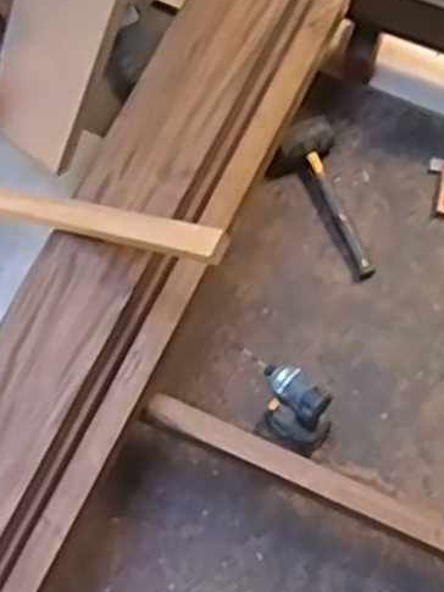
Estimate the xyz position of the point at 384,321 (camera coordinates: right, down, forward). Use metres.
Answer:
(0.325, 0.054, 1.607)

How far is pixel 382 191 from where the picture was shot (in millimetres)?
1770

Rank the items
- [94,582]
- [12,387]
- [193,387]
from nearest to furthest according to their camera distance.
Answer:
1. [12,387]
2. [94,582]
3. [193,387]

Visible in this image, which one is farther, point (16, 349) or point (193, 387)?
point (193, 387)

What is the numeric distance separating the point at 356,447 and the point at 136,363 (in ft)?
1.58

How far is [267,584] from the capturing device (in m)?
1.44

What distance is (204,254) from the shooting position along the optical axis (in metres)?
1.19

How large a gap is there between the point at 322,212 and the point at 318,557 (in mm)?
721

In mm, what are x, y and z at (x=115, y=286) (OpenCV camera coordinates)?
(-168, -11, 1317)

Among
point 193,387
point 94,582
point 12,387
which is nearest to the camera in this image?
point 12,387

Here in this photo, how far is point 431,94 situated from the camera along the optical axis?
1920 mm

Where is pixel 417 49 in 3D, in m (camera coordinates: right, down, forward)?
(0.424, -0.520, 1.814)

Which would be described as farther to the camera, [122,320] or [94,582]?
[94,582]

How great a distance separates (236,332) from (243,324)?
0.02 metres

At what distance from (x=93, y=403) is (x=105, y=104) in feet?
2.63

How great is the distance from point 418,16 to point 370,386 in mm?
758

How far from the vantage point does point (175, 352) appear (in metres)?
1.63

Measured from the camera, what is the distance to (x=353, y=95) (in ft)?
6.13

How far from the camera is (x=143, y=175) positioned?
1.39 m

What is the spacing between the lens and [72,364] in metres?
1.28

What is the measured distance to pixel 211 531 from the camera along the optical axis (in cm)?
148.4

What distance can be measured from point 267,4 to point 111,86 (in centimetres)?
48.1

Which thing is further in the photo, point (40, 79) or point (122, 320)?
point (40, 79)
